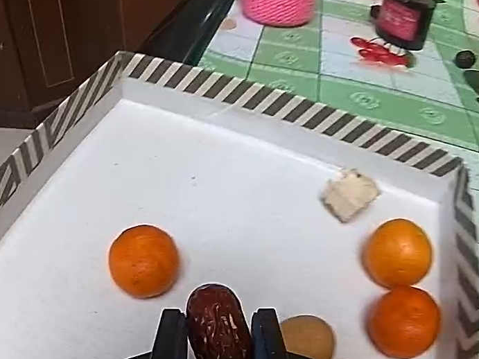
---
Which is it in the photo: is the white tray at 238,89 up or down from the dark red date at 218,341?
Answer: up
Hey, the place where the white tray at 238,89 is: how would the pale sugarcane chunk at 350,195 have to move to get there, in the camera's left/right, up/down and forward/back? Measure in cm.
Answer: left by 5.6 centimetres, up by 6.2 centimetres, forward by 3.0 centimetres
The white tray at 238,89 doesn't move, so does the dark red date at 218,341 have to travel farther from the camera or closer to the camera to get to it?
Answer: farther
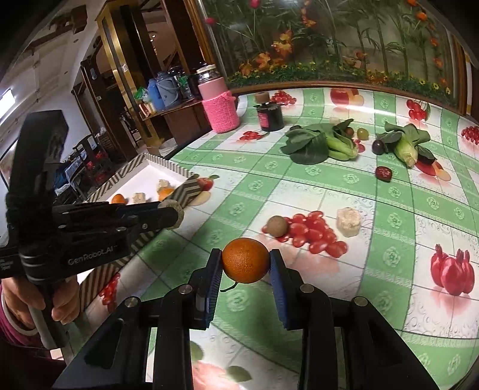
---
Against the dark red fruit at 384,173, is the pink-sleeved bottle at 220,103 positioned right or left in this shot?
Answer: left
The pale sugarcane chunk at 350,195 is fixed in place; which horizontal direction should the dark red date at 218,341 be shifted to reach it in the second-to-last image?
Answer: right
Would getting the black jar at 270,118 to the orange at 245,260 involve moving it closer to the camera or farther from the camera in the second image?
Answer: closer
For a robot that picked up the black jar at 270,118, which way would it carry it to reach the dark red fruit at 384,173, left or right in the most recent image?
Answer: right
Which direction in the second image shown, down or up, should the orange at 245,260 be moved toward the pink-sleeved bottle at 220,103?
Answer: up
